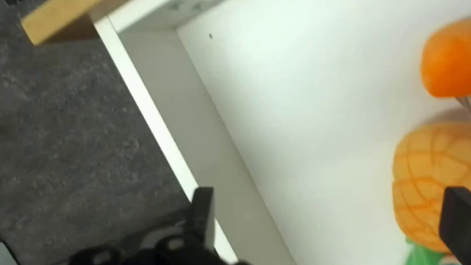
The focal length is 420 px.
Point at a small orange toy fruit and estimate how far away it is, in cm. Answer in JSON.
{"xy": [464, 57], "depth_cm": 27.4}
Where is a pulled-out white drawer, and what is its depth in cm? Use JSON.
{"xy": [151, 106], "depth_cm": 29.9}
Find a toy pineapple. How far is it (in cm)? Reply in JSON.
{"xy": [441, 164], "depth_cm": 28.4}
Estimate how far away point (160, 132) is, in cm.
30.4
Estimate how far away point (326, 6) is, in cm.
32.9
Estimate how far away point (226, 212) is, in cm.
32.8
